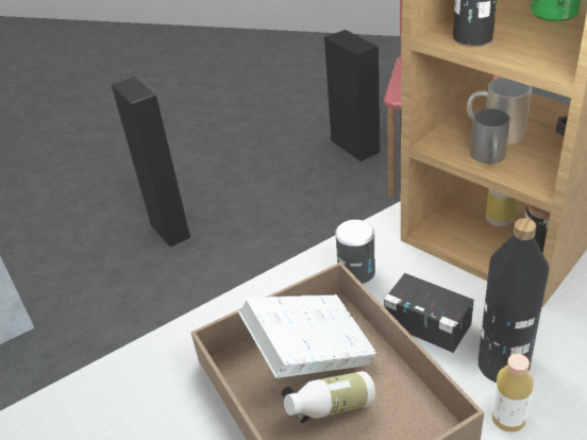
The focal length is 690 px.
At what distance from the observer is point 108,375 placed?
4.061ft

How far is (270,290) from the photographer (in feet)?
4.46

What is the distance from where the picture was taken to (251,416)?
113.9 centimetres

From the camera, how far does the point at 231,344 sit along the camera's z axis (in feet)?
4.12

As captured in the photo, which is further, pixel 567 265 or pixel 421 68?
pixel 567 265

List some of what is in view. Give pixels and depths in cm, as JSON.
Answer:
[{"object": "box", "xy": [430, 311], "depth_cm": 118.8}, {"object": "mug", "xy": [489, 138], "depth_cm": 118.6}, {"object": "bottle", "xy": [332, 395], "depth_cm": 105.8}]

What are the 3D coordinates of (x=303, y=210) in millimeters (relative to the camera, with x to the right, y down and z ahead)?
(43, -38, 2922)

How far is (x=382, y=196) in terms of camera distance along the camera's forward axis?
2.95 meters

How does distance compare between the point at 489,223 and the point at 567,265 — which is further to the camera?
the point at 489,223

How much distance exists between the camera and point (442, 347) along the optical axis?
47.38 inches

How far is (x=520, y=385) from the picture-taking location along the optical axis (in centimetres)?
100.3

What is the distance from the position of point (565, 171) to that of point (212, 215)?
2.04 m

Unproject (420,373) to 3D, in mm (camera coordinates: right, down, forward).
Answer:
(212, 257, 1149)

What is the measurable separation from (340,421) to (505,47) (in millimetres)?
657

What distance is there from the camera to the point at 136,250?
9.264ft

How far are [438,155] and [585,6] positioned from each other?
369mm

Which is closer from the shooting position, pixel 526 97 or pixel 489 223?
pixel 526 97

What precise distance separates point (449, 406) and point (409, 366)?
0.10 m
